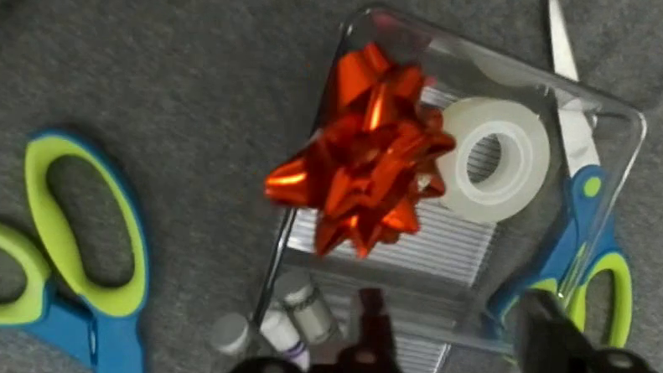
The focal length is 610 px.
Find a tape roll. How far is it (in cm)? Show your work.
Location: (479, 117)
Edge pixels: (485, 221), (500, 100)
Apparent span = sqrt((500 - 485)^2 + (221 - 100)^2) = 122 px
Physical span: about 5.3 cm
Depth = focal length * physical span / apparent span = 610 * 5.3 / 122 = 26.5 cm
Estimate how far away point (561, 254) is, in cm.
31.3
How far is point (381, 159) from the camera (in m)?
0.220
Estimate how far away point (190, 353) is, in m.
0.286
